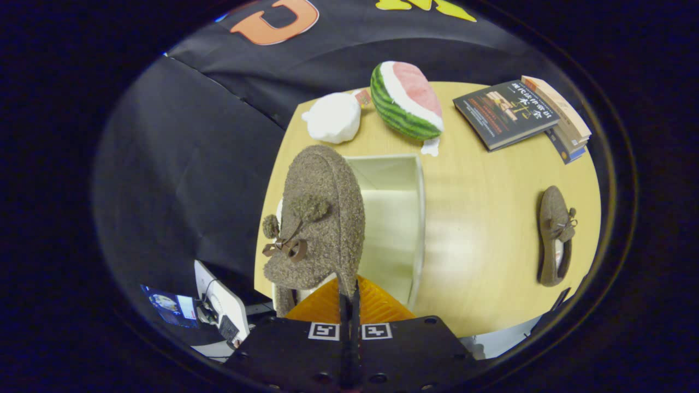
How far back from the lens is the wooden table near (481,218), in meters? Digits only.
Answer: 0.274
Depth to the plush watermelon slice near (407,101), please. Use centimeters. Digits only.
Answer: 27.4
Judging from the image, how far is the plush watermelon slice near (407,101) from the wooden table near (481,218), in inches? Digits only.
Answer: 11.6
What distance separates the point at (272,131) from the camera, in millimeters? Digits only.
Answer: 836
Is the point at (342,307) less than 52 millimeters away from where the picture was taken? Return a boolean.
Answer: false
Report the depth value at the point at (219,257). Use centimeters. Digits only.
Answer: 69.8
